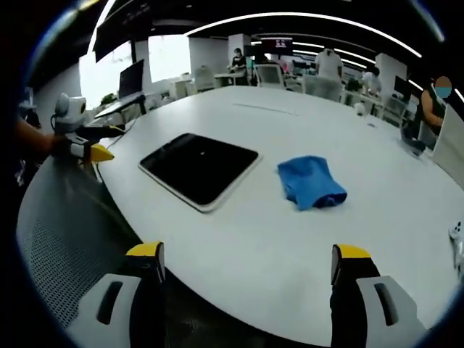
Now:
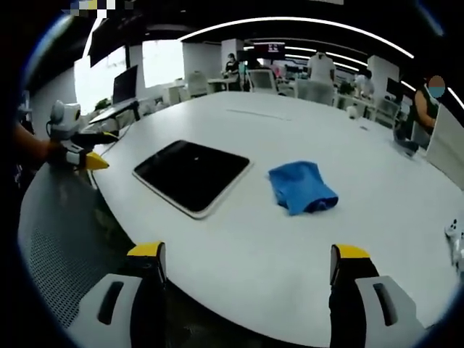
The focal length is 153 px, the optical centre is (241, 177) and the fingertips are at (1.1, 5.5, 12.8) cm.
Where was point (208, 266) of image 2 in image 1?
[214, 261]
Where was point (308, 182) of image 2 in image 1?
[317, 177]
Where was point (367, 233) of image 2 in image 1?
[373, 231]
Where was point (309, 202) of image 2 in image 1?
[317, 198]
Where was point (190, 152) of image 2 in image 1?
[197, 145]
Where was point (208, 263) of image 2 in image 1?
[214, 258]
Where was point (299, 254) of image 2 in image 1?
[307, 250]
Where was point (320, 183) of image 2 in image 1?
[328, 179]
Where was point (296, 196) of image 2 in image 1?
[304, 191]
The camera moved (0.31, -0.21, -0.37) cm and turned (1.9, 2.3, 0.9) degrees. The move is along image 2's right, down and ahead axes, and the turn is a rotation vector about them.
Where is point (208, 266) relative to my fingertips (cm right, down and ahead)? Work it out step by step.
In image 1: (214, 261)
Lens distortion: too large to triangulate
Estimated depth ≈ 14.9 cm
Right of the camera ≈ -3.7 cm
Down from the camera ≈ 10.0 cm
Offset = (right, down, depth) − fingertips = (-3.7, 10.0, 14.9) − (1.1, 5.5, 12.8) = (-4.8, 4.5, 2.1) cm
If I closed now, would that point be between the fingertips? no
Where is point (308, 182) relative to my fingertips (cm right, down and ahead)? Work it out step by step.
In image 1: (317, 177)
Lens distortion: small
Without the rotation = (317, 177) rotated by (-1.9, -2.3, -0.9) degrees = (310, 181)
Parallax in x = 310 − 308 = 2 px, too small to triangulate
Estimated depth ≈ 22.2 cm
Right of the camera ≈ 10.5 cm
Down from the camera ≈ 0.8 cm
Offset = (right, down, depth) − fingertips = (10.5, 0.8, 22.2) − (1.1, 5.5, 12.8) = (9.4, -4.7, 9.4) cm
If I closed now, would that point be between the fingertips? no
